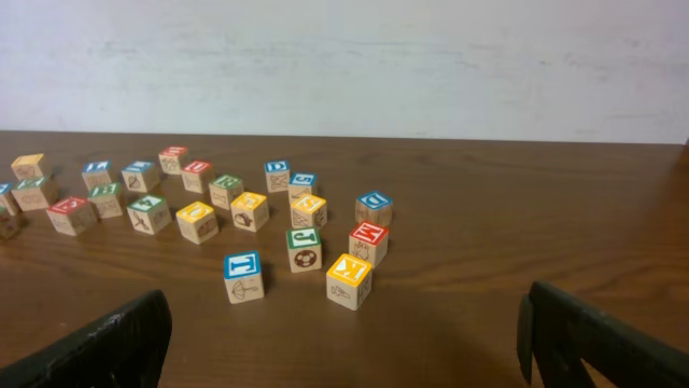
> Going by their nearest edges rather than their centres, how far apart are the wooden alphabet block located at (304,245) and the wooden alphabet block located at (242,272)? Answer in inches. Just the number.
1.0
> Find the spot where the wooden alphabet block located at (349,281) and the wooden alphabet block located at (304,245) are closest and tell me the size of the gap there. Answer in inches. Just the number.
1.2
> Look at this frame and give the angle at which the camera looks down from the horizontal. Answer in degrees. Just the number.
32
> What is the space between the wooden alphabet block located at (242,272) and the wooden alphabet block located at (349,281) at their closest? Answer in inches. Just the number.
2.1
